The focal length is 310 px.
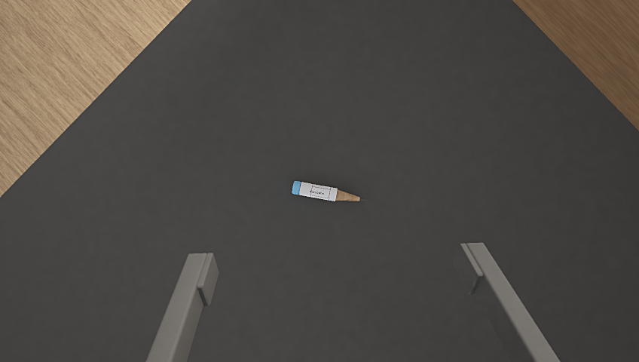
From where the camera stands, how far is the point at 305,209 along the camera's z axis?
371 millimetres

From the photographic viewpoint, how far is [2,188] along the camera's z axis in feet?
3.831

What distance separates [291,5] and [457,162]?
0.890 ft

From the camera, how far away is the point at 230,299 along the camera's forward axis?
0.378m

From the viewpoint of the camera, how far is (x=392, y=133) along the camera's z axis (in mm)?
365

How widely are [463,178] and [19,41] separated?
1.599 m

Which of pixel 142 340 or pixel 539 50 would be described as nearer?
pixel 539 50

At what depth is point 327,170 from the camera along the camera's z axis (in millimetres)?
369

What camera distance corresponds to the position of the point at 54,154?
37.9 centimetres

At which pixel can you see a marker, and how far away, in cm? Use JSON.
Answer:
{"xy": [322, 192], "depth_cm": 35.4}

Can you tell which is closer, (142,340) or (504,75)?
(504,75)

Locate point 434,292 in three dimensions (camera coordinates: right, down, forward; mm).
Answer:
(139, 134, 369)

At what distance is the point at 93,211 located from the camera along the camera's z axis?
0.380 metres

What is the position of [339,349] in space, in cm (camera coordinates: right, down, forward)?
(2.4, 20.6, 37.5)

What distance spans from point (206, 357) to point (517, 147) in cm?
45.4

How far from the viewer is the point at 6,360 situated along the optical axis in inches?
15.32

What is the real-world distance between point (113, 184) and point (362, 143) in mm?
310
